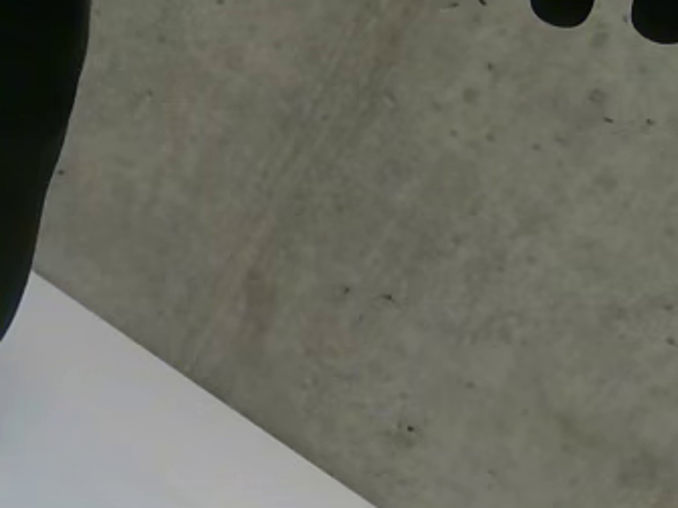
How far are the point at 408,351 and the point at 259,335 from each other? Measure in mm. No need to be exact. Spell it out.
One hundred forty-three millimetres.

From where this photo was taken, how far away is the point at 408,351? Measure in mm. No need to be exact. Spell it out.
Six hundred ninety-six millimetres.

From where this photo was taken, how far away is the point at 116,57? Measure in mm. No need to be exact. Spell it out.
Seven hundred ninety millimetres.

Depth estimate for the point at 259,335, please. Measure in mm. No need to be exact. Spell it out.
Seven hundred forty-three millimetres.

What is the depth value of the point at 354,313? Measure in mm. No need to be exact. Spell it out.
Seven hundred thirteen millimetres.

